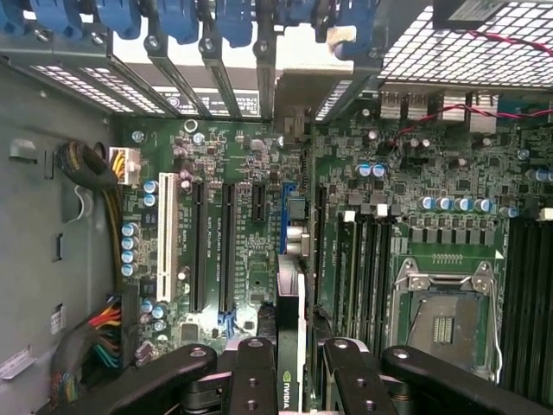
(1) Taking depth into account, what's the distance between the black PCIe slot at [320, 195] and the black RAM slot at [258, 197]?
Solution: That's roughly 4.2cm.
